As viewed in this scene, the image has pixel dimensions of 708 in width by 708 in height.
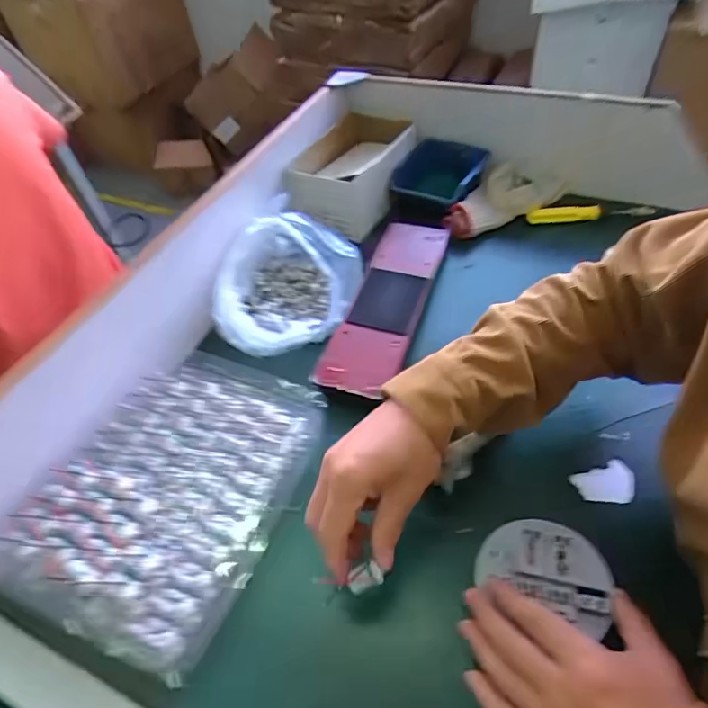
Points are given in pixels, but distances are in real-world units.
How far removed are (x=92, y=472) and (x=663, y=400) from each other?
1.844ft

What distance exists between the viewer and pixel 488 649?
36.2 cm

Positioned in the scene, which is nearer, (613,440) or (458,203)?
(613,440)

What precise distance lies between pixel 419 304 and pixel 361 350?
114 mm

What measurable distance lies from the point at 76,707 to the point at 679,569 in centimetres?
50.5

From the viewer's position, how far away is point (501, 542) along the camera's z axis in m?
0.408

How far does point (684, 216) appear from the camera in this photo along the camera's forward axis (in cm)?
38.4

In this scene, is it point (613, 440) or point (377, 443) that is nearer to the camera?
point (377, 443)

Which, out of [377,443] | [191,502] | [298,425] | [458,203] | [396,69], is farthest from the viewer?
[396,69]

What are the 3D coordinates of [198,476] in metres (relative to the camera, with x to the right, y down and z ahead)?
(-0.142, 0.112, 0.458)

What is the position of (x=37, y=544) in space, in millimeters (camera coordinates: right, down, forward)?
(-265, 160, 422)

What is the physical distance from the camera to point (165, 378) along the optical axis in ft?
1.772

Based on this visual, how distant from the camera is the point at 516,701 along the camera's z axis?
1.115 feet

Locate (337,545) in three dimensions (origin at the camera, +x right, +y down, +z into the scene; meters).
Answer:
(-0.012, 0.141, 0.365)

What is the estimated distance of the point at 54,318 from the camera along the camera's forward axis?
0.723m

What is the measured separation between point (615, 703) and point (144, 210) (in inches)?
95.54

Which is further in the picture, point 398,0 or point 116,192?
point 116,192

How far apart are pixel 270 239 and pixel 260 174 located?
104 millimetres

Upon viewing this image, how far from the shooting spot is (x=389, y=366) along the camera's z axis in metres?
0.548

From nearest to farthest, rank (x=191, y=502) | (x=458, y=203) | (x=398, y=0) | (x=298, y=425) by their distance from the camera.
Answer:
(x=191, y=502) < (x=298, y=425) < (x=458, y=203) < (x=398, y=0)

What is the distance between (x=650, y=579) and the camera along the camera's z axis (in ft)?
1.394

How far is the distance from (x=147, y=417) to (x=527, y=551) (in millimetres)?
381

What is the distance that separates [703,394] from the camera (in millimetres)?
322
